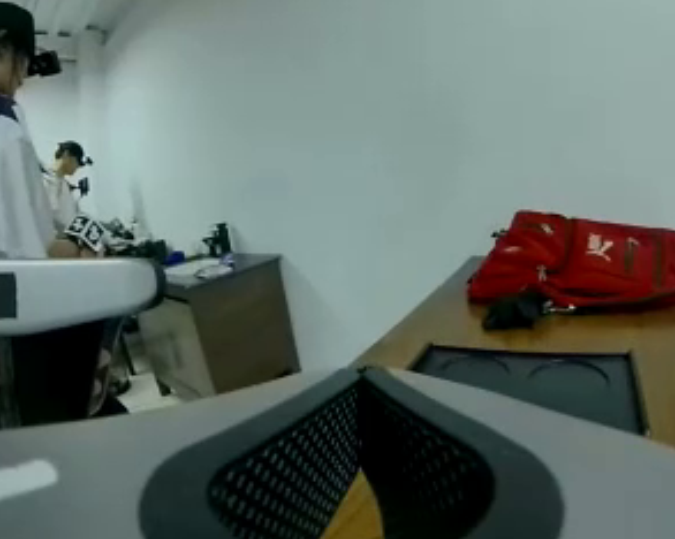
closer: point (577,219) or point (247,97):
point (577,219)
nearest to cam (point (155,372)|point (233,88)):
point (233,88)
direct distance point (233,88)–point (155,372) (m):
1.65
estimated depth of point (284,141) (m):
1.43
depth of point (90,390) (m):
0.18
distance camera to point (660,70) (m):
0.57
